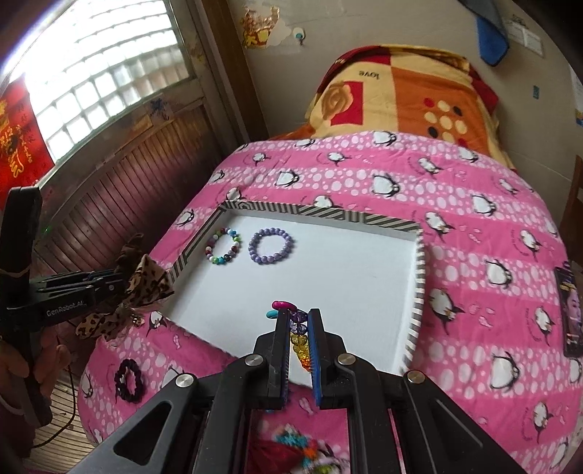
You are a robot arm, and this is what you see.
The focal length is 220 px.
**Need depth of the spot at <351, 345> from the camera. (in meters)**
0.223 meters

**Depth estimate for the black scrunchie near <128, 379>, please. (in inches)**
9.2 inches

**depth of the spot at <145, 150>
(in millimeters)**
429 millimeters

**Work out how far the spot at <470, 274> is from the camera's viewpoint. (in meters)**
0.235 meters

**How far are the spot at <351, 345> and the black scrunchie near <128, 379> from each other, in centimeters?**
32.3 centimeters

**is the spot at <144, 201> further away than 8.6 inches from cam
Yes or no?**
yes

